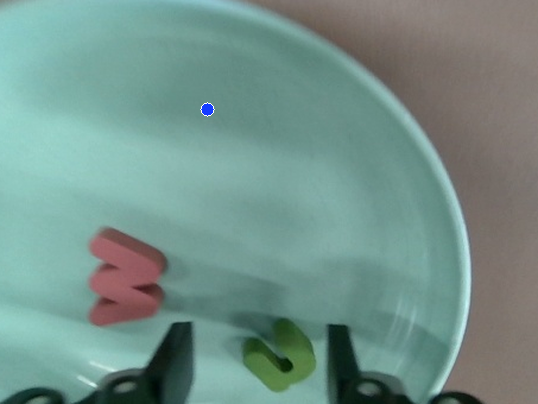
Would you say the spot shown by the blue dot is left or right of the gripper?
Left

